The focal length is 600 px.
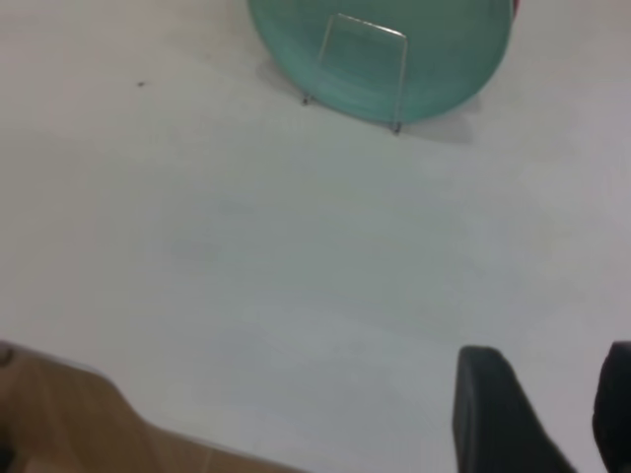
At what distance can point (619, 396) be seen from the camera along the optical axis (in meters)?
0.119

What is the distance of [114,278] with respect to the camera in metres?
0.443

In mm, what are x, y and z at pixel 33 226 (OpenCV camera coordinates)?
(-209, -12, 457)

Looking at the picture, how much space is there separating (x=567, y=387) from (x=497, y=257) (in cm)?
10.7

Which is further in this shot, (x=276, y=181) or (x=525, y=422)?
(x=276, y=181)

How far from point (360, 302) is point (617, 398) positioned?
33.0cm

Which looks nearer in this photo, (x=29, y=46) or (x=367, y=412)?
(x=367, y=412)

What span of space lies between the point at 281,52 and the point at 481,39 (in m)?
0.166

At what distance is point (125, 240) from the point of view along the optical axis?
45.7cm

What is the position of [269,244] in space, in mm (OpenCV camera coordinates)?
(-32, 3, 465)

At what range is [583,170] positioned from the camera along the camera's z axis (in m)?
0.518

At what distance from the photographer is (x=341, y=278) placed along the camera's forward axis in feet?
1.496

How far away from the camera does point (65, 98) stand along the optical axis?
512 mm

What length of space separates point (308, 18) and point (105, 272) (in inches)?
10.54

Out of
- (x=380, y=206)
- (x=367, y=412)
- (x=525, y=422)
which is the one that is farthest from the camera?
(x=380, y=206)

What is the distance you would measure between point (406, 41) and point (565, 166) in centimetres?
17.3

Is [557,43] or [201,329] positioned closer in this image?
[201,329]

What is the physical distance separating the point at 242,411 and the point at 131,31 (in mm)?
359

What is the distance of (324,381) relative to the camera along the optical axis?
1.376 ft

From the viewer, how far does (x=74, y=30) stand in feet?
1.793

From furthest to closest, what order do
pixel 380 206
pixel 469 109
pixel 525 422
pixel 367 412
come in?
pixel 469 109
pixel 380 206
pixel 367 412
pixel 525 422

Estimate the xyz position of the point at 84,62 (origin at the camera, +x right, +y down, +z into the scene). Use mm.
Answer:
(-198, -157, 530)

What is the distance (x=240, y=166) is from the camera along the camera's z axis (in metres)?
0.495
